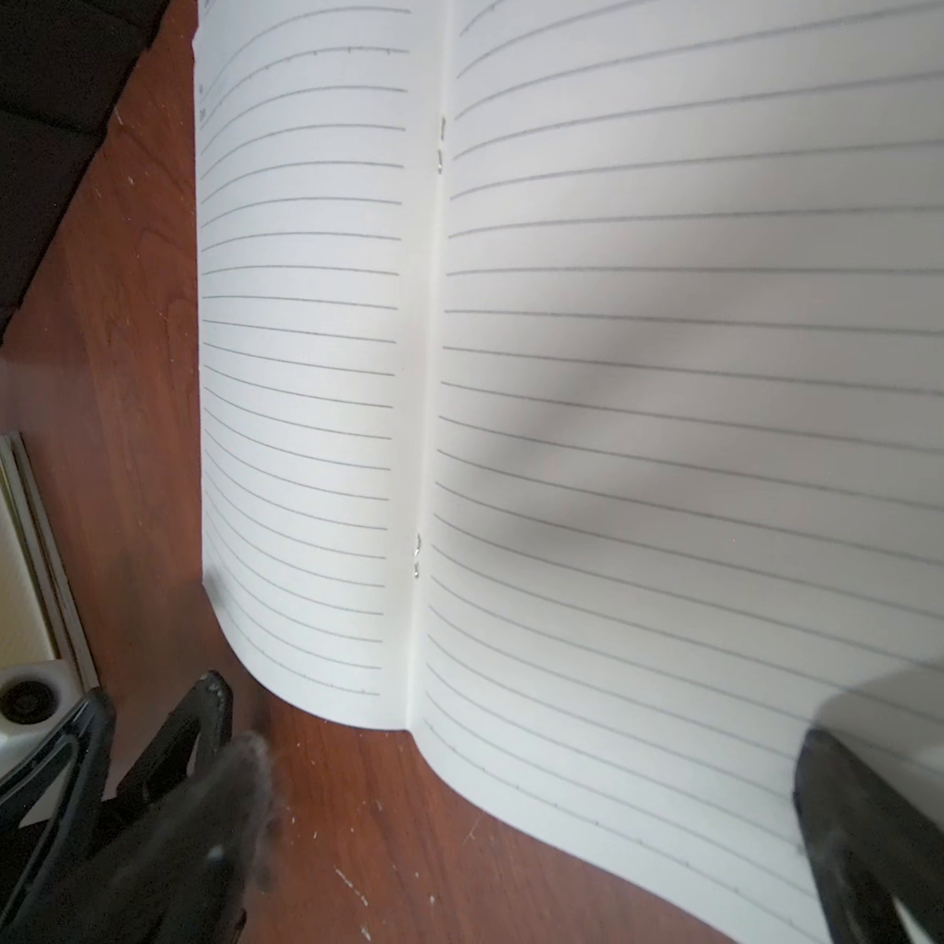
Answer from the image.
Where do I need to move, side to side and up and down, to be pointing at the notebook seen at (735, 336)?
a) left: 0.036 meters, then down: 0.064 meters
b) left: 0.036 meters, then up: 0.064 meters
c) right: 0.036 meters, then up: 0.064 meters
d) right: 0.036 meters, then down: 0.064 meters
c)
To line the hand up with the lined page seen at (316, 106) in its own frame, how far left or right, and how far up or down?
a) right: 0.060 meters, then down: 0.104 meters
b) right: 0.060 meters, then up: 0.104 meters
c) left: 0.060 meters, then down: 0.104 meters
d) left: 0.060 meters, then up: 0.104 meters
d)
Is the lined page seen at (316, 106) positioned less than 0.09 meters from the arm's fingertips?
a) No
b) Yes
a)
